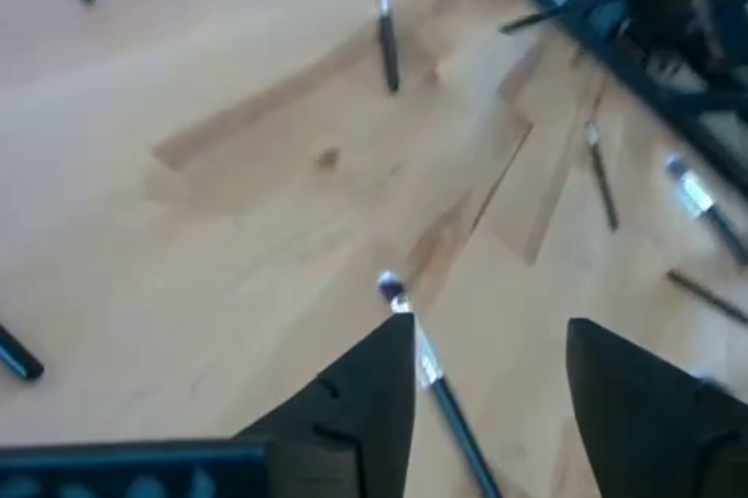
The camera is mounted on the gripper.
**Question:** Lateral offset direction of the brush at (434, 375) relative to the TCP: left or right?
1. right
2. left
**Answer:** 2. left

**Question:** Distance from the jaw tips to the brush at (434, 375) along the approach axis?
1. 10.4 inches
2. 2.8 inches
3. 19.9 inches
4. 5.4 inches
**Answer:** 2. 2.8 inches

